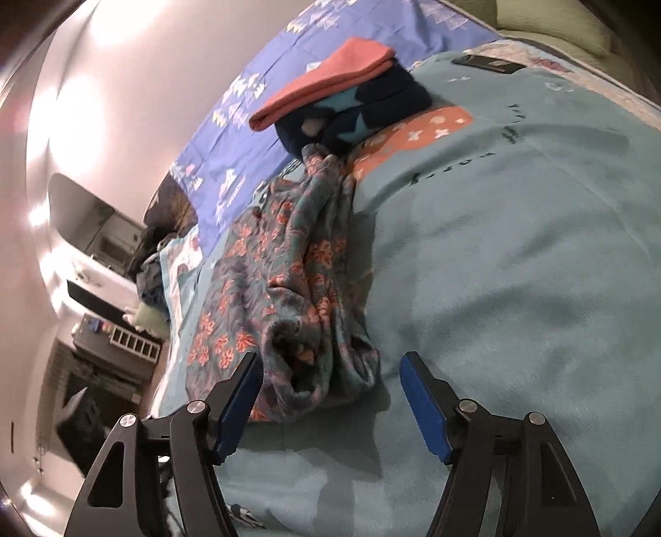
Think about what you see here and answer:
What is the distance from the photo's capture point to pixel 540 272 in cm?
9.0

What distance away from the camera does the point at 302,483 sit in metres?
0.119

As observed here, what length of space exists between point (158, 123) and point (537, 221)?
1678 millimetres

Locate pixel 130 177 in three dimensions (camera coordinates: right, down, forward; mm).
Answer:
(-1347, -750, 1196)

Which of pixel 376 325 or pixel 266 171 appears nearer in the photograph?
pixel 376 325

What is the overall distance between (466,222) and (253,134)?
39.96 inches

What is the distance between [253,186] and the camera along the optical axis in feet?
2.551

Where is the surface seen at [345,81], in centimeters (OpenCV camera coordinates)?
(1.7, -22.7, 21.0)

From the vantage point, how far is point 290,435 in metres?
0.145

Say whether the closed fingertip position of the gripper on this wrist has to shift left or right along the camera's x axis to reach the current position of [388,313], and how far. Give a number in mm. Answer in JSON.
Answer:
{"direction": "right", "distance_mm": 32}

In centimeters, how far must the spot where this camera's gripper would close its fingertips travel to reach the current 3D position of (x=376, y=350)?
2.4

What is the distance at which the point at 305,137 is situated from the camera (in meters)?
0.272

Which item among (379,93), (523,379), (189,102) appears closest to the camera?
(523,379)

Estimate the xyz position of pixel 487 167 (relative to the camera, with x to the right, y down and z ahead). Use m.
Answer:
(0.110, -0.085, 0.138)

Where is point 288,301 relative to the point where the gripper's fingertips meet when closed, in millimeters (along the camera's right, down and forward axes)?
(-22, -30, 0)

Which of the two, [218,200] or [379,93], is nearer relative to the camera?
[379,93]

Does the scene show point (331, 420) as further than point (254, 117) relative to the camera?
No

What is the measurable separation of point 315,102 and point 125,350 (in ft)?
14.684

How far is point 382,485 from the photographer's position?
92 mm

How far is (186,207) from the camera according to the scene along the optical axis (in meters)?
1.217

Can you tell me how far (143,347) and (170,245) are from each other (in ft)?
10.608

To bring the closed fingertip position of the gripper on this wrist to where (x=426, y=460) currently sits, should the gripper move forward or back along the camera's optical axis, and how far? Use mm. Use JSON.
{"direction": "back", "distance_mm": 42}

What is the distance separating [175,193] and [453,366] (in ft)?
5.054

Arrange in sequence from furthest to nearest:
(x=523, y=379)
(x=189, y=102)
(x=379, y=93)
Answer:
(x=189, y=102) > (x=379, y=93) > (x=523, y=379)

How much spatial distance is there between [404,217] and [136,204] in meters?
1.949

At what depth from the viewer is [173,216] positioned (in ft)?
4.123

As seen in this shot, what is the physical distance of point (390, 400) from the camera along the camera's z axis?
11.5cm
